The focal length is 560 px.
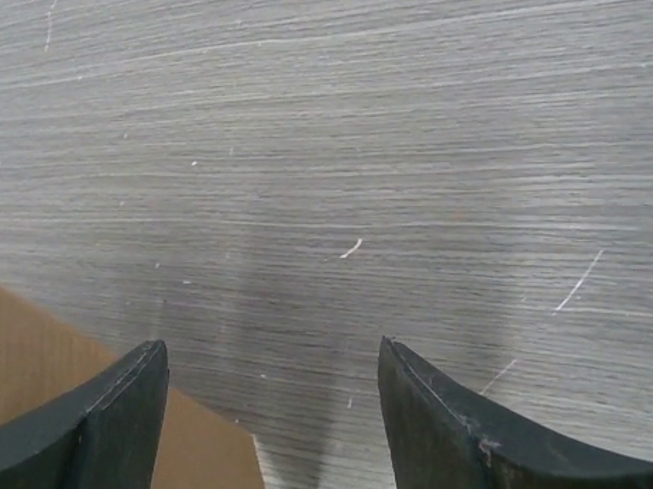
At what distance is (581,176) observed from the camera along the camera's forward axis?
0.227 meters

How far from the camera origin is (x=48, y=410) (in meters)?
0.091

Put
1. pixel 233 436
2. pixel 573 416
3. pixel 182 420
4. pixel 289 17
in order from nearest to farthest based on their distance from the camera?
pixel 182 420, pixel 573 416, pixel 233 436, pixel 289 17

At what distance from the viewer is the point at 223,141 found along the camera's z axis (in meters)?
0.289

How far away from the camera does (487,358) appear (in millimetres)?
223

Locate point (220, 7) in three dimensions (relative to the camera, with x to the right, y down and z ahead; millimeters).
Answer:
(-59, -130, 310)

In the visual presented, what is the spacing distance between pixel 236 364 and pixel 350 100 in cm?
13.6

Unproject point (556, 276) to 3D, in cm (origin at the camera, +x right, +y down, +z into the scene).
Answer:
(8.8, 1.3, 22.2)

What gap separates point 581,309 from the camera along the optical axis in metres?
0.216

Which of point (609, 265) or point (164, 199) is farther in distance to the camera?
point (164, 199)

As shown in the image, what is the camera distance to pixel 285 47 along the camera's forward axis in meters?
0.289

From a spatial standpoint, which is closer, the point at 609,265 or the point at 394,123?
the point at 609,265

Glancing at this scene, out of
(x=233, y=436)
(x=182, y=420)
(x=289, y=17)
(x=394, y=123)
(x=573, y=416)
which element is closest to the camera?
(x=182, y=420)

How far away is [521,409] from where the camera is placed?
215 millimetres

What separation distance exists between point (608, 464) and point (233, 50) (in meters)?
0.279

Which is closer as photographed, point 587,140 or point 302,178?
point 587,140

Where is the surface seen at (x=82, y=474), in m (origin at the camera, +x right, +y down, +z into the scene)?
(-0.038, 0.036, 0.081)

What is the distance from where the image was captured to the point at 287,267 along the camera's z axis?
26.1 centimetres

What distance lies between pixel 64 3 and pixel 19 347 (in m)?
0.310

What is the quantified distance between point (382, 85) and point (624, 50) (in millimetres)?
96

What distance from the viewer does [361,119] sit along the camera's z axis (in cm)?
26.5

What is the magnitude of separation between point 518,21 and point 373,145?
3.11 inches

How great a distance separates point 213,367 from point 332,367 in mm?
60
